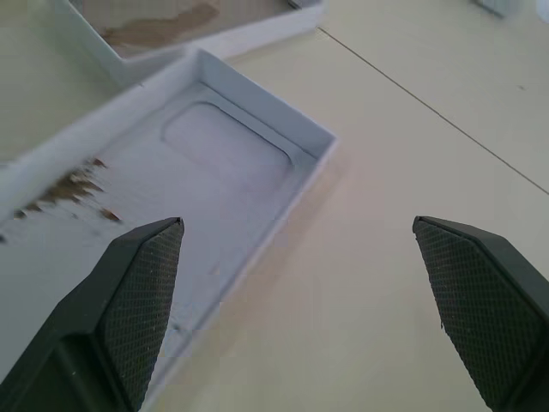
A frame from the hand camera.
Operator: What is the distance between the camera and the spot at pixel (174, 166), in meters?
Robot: 0.191 meters
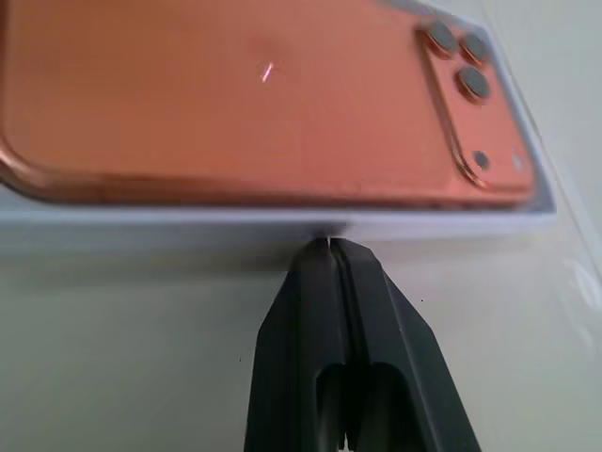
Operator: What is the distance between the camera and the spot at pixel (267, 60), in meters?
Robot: 0.090 meters
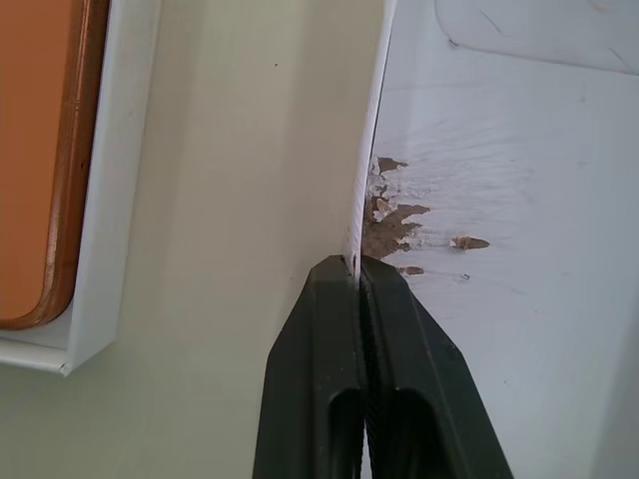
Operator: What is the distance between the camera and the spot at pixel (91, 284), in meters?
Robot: 0.092 meters
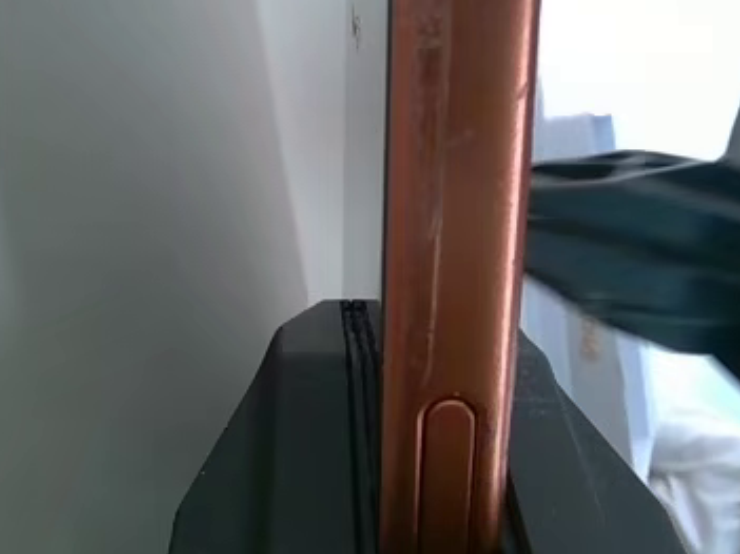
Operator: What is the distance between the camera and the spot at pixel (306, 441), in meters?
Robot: 0.068 meters
